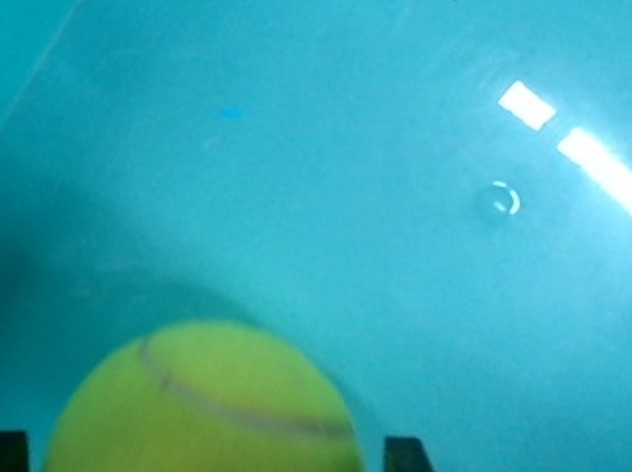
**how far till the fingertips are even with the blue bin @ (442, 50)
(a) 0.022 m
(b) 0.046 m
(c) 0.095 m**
(a)

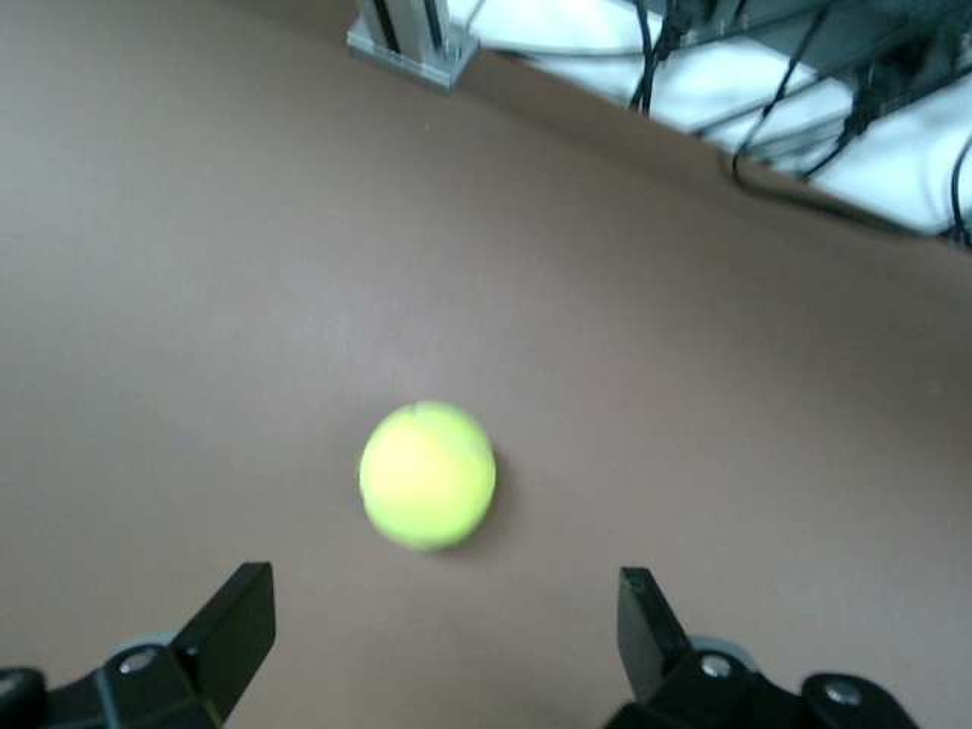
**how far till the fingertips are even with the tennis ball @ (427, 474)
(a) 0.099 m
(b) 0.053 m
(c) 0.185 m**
(a)

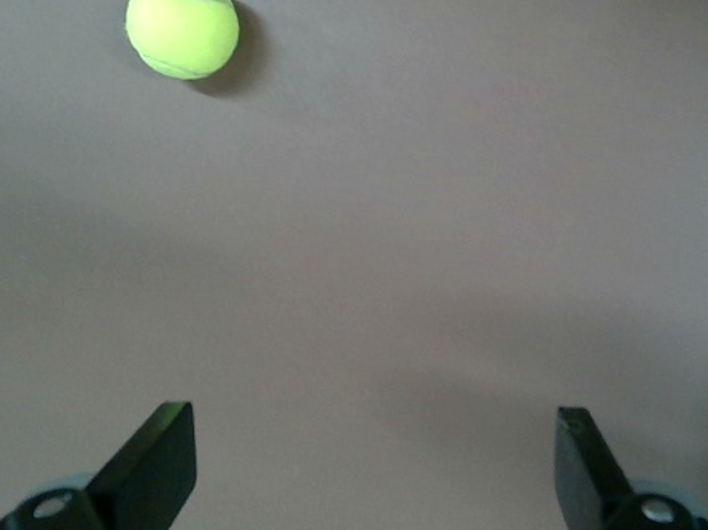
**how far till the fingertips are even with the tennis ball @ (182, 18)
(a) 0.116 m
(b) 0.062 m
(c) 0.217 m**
(c)

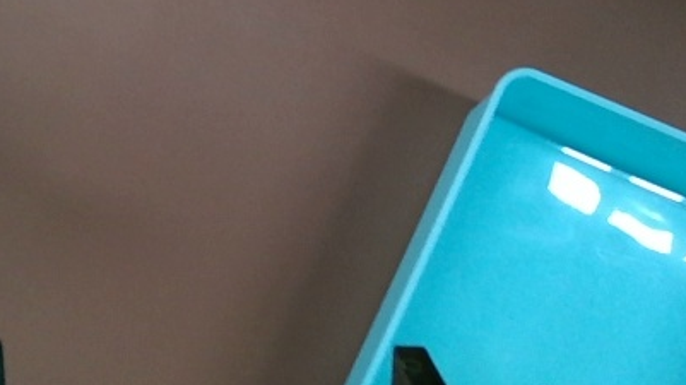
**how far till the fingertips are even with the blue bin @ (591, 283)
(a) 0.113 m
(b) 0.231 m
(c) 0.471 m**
(b)

